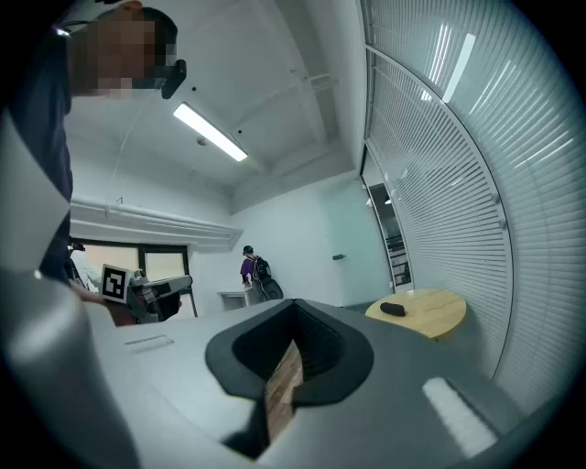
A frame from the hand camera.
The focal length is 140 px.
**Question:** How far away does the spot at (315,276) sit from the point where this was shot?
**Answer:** 2.42m

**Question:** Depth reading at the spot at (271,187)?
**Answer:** 2.94m

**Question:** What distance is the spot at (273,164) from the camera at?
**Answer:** 2.99m

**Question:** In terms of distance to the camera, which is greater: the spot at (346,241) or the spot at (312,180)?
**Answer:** the spot at (312,180)

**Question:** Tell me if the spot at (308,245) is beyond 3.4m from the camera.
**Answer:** no

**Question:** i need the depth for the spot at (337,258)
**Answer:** 2.22m

